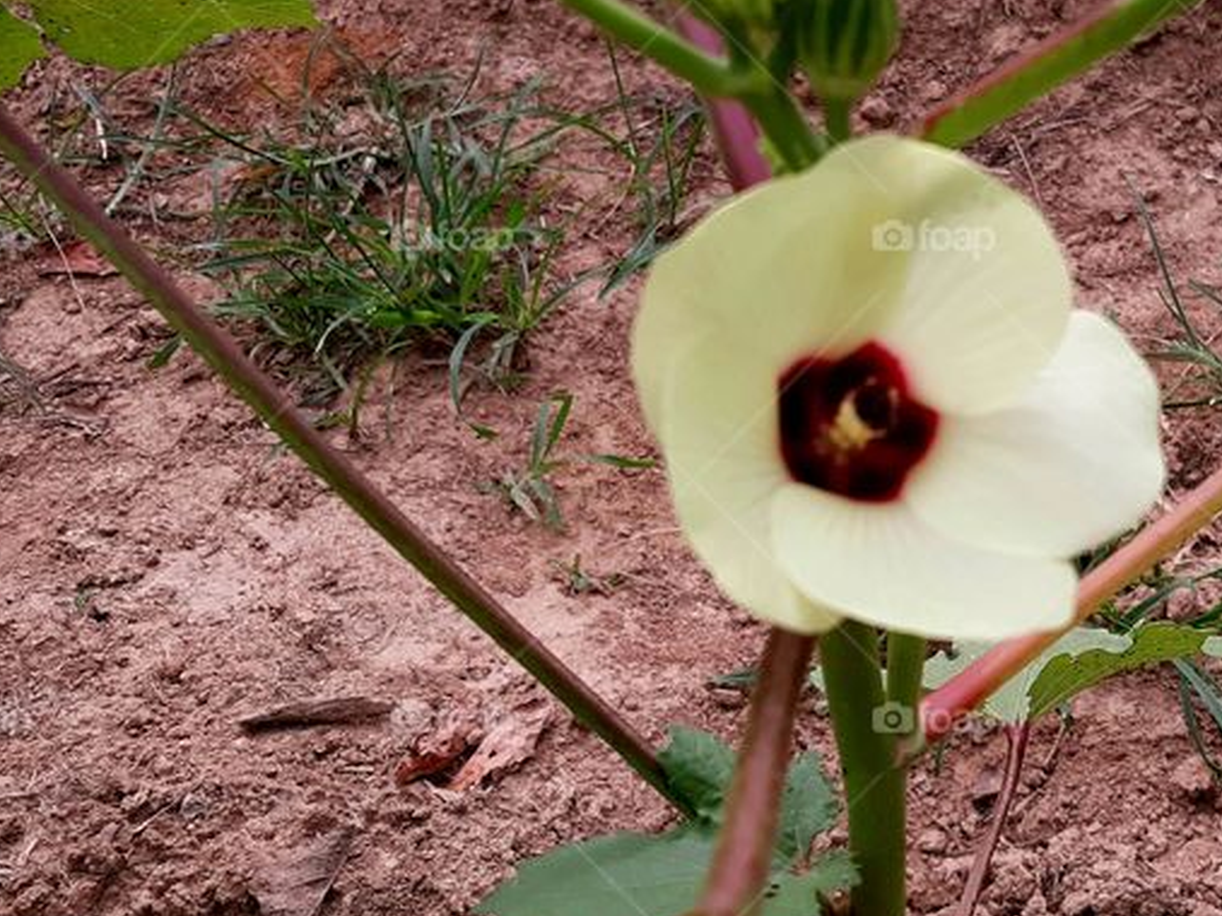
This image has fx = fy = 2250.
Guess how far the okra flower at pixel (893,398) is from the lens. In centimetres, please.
27.1 centimetres
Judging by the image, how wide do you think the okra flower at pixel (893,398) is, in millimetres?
60 millimetres
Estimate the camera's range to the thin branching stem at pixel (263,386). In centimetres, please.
31.0 centimetres
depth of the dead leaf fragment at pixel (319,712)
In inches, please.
19.6 inches
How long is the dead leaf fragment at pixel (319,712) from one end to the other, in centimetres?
3.6 centimetres
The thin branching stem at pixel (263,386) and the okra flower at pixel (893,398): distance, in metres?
0.095 metres
